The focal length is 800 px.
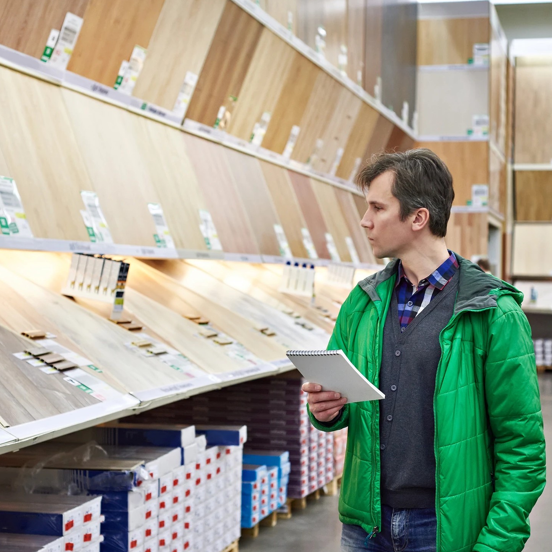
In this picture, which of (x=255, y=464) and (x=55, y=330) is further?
(x=255, y=464)

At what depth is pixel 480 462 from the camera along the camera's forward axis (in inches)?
73.2

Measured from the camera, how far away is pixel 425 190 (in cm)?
195

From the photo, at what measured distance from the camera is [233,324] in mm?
4492

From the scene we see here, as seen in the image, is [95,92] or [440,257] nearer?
[440,257]

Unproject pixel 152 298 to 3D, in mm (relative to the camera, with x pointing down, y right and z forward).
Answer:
(118, -655, 4258)

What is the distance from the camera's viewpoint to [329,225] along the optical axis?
7.62m

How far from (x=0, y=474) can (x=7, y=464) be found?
0.08 meters

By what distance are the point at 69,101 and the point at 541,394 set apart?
332 inches

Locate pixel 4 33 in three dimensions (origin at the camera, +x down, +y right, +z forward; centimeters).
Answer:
(-105, -118, 348)

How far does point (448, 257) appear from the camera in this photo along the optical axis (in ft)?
6.68

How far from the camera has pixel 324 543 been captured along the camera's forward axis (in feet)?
14.6

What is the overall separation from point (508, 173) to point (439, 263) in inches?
471

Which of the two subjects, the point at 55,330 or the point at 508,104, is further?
the point at 508,104

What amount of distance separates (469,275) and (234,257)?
3.45m

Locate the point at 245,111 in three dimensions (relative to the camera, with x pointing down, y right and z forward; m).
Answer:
(-1.21, -0.22, 5.90)

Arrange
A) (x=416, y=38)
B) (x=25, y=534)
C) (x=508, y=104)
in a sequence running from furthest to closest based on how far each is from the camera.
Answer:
(x=508, y=104) > (x=416, y=38) > (x=25, y=534)

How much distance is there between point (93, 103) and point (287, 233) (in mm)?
2529

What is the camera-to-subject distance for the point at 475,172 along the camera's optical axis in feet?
35.2

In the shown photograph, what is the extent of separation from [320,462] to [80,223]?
8.03 feet

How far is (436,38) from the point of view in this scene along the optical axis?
34.7 ft

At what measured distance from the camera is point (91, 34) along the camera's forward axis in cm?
403

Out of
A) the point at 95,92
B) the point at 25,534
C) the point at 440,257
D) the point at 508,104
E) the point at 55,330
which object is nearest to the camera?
the point at 440,257
